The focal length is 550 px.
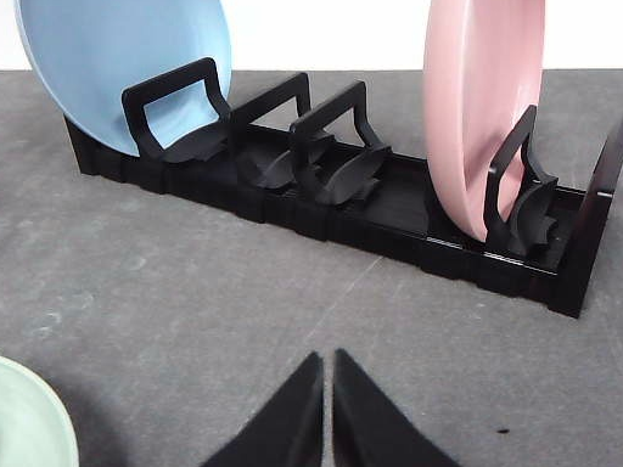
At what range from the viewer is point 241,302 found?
0.326 metres

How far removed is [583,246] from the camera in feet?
0.949

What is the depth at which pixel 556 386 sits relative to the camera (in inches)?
10.43

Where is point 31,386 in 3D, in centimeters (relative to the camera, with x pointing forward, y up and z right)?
(24.6, -6.7, -12.3)

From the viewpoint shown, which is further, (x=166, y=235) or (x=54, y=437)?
(x=166, y=235)

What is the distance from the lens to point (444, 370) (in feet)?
0.907

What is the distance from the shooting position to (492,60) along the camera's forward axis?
37.1 centimetres

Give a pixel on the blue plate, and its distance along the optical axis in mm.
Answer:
[110,34], 447 mm

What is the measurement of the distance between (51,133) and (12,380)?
1.194 feet

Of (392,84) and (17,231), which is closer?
(17,231)

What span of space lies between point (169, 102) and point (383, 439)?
44.1 centimetres

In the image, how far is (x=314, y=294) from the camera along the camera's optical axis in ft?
1.079

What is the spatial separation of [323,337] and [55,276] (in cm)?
17.9

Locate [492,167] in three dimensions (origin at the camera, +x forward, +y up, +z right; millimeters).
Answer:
(302, 37, 100)

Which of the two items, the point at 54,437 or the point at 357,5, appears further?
the point at 357,5

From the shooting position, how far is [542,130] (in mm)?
522

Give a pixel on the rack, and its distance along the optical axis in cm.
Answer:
(340, 191), 39.2 cm

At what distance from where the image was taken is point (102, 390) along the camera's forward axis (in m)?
0.274

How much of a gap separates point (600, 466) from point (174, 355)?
8.12 inches
